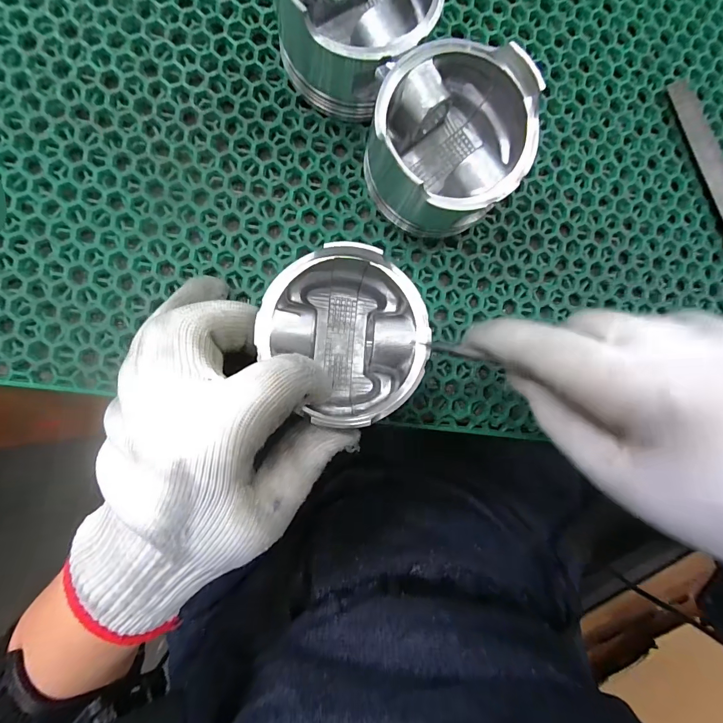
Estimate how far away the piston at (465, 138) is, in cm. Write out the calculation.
Edge pixels: (451, 38), (451, 236)
Real size ≈ 10.2 cm
Size in the image = 236 - 38 = 198 px
Focal length ≈ 370 px
Depth = focal length · real size / size in the image = 370 · 10.2 / 198 = 19.1 cm
